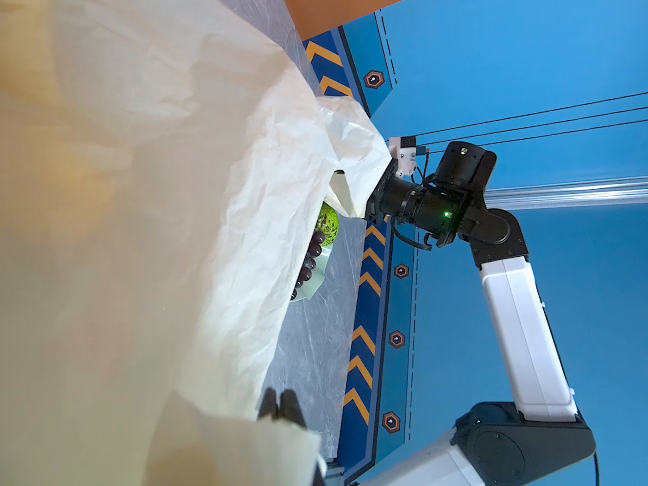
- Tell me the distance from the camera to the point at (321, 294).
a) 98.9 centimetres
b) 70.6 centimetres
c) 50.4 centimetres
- b)
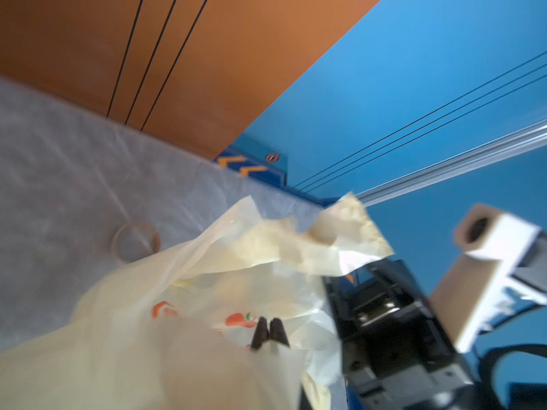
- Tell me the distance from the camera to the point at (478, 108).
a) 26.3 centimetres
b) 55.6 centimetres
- b)
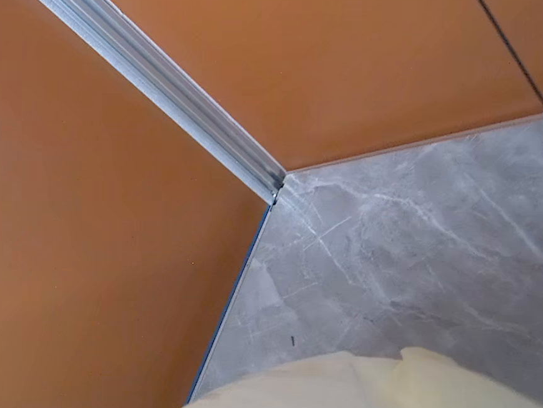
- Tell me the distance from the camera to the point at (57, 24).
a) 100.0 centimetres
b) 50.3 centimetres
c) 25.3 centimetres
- b)
